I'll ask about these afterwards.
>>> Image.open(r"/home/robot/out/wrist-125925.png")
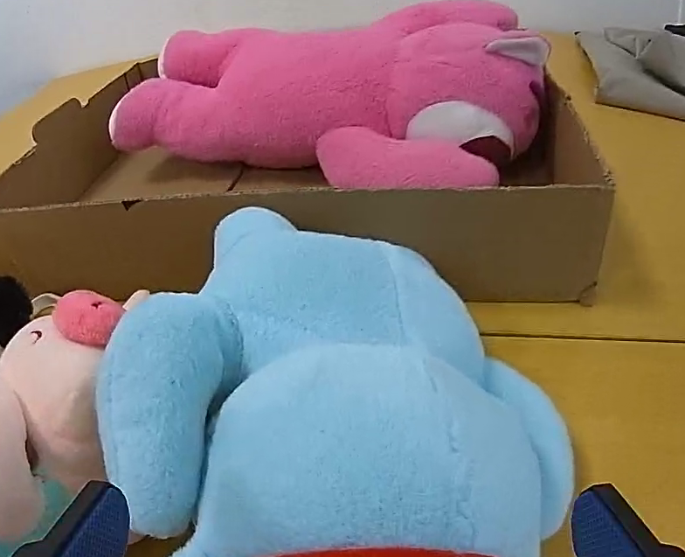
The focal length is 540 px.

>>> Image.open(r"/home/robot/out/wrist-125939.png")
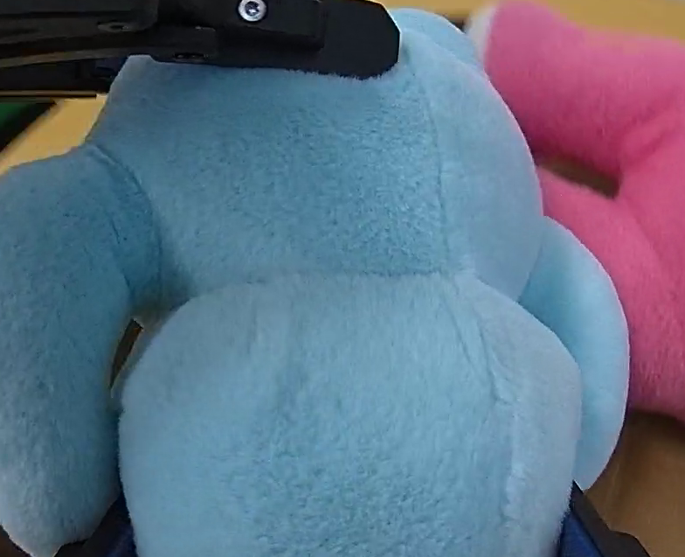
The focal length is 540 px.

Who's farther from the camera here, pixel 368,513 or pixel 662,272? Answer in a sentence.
Pixel 662,272 is farther.

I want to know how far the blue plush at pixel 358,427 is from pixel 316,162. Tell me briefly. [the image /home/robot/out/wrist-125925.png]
approx 31.8 centimeters

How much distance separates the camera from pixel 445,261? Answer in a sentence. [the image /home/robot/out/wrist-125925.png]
I'd estimate 29.1 centimeters.

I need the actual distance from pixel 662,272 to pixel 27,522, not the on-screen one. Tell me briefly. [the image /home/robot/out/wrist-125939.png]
About 20.3 centimeters apart.

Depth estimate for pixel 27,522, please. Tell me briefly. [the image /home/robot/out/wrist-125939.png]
About 8.4 centimeters from the camera.

